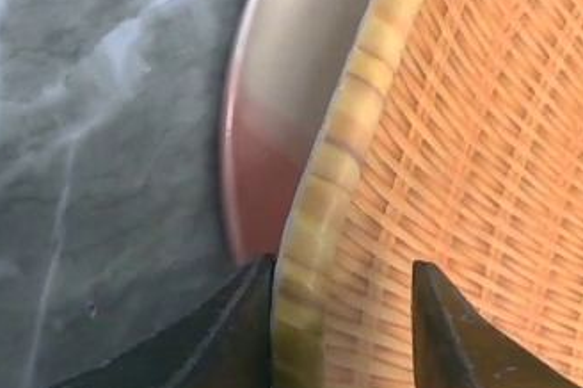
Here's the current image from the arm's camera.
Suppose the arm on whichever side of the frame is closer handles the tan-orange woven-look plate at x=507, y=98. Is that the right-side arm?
yes
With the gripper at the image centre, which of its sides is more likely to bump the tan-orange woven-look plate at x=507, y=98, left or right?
right
